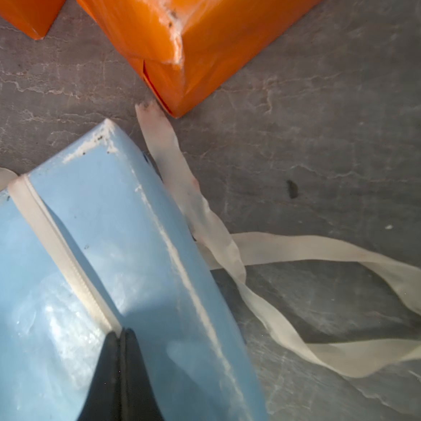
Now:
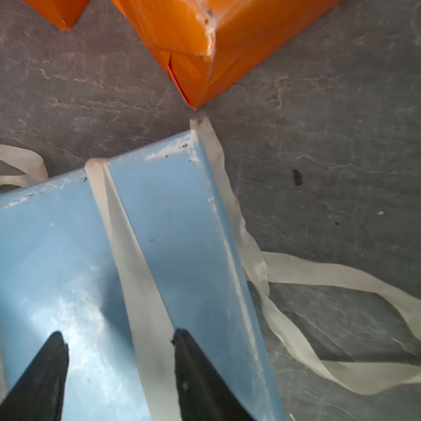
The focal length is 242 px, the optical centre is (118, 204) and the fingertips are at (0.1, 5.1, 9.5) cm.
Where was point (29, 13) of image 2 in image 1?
[1, 23]
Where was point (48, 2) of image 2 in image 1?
[15, 11]
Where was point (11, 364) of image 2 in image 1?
out of view
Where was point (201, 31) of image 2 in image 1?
[166, 36]
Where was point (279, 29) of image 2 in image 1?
[262, 25]
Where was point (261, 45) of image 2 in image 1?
[242, 45]
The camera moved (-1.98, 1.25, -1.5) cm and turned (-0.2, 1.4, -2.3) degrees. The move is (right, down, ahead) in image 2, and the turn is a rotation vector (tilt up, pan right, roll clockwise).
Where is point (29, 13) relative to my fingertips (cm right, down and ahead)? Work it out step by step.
Same point in image 1: (1, 23)
Lens distortion: small
With the camera's turn undone = (1, 23) rotated by (0.2, -1.4, 2.3) degrees = (1, 15)
Disparity in x = 1 - 29 = -28 px
Pixels from centre = 1 - 118 = -117 px
Depth = (focal length × move right - pixels from centre × move ahead) / disparity = (242 × (-1.98) - (-117) × (-1.5)) / (-28) = (-479.16 - 175.5) / (-28) = -654.66 / (-28) = 23.4 cm
Right of the camera ≈ -8.6 cm
Down from the camera ≈ -17.2 cm
From the fingertips = (right, down, depth) - fingertips = (-8.6, -17.2, 23.4) - (0.1, 5.1, 9.5) = (-8.7, -22.3, 13.9) cm
If I closed now, would that point be between the fingertips? no
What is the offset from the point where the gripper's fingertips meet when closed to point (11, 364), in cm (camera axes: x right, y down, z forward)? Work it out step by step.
Same point in image 1: out of view, so can't triangulate
Estimated depth ≈ 12.4 cm
Right of the camera ≈ -5.5 cm
Down from the camera ≈ 7.6 cm
From the fingertips = (right, down, depth) - fingertips = (-5.5, 7.6, 12.4) - (0.1, 5.1, 9.5) = (-5.6, 2.5, 2.9) cm
If I closed now, would that point be between the fingertips? no
